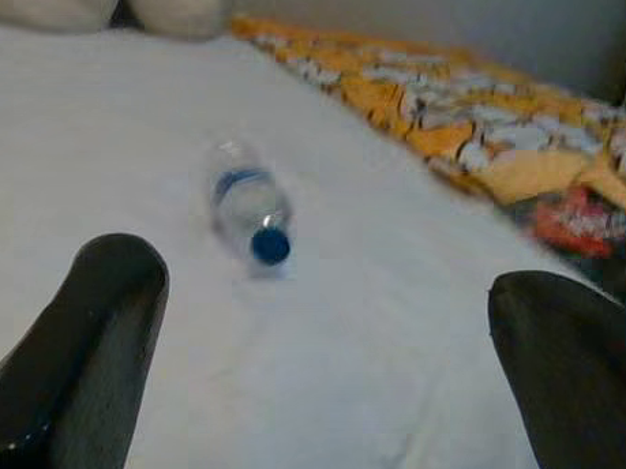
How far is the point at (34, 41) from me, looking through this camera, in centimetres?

The camera is 97.9 centimetres from the point at (34, 41).

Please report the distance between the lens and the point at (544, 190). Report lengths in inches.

About 27.2 inches from the camera.

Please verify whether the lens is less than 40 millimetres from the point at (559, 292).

No

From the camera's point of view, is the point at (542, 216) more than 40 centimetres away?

Yes

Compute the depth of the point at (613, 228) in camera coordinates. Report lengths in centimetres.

Depth: 63.1 centimetres.

